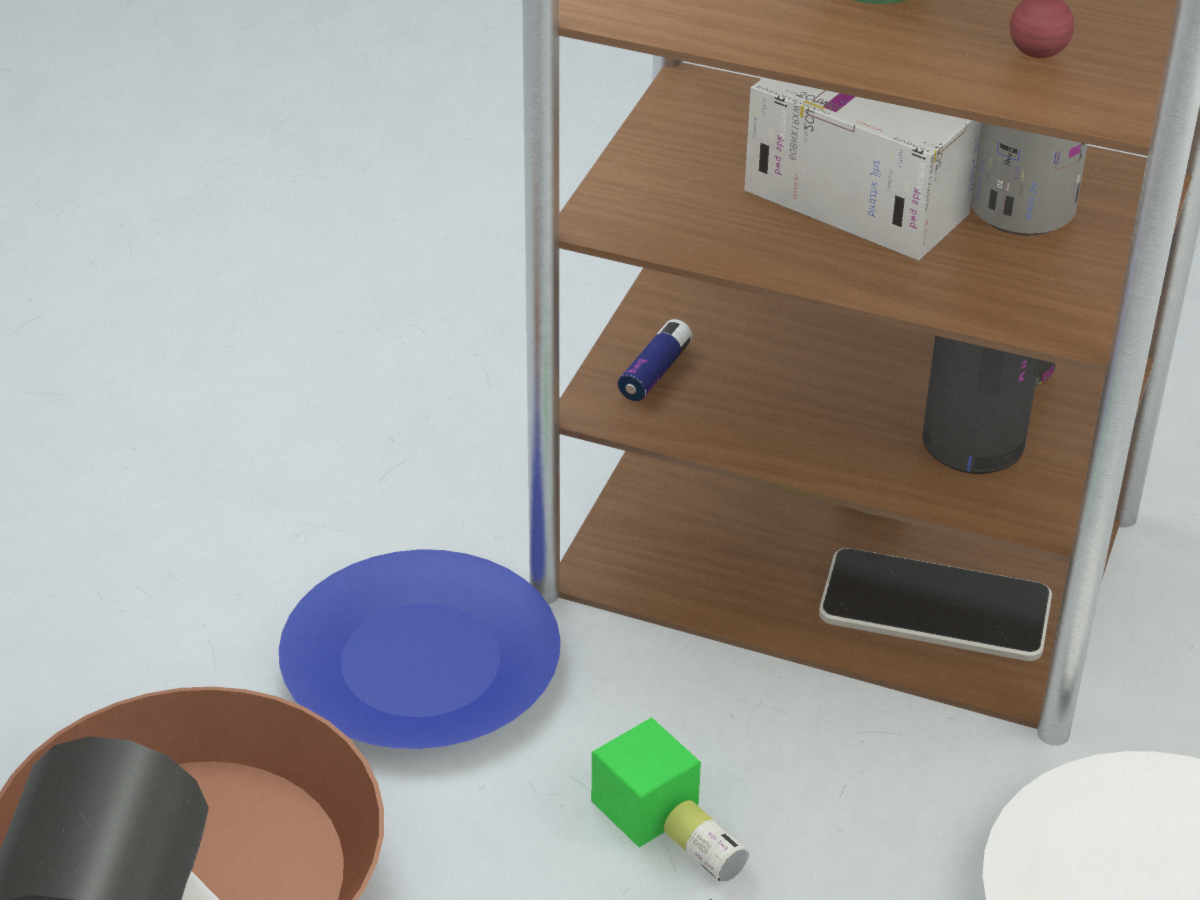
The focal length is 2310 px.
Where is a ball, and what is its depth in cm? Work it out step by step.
Pixel: (1042, 27)
Edges: (1010, 29), (1073, 29)
Span in the image = 1073 − 1010 = 63 px
Actual span ≈ 3.4 cm
Depth = focal length × actual span ÷ span in the image = 2310 × 3.4 ÷ 63 = 124.7 cm
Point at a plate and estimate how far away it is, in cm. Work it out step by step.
Pixel: (420, 648)
Edges: (279, 661), (559, 636)
Span in the image = √((559 − 279)² + (661 − 636)²) = 281 px
Actual span ≈ 18.8 cm
Depth = focal length × actual span ÷ span in the image = 2310 × 18.8 ÷ 281 = 154.5 cm
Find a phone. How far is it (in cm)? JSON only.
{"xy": [936, 604], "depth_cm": 158.6}
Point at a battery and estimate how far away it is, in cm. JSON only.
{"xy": [654, 360], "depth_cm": 153.2}
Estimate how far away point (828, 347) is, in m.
1.577
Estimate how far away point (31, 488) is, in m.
1.690
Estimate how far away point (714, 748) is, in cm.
150.1
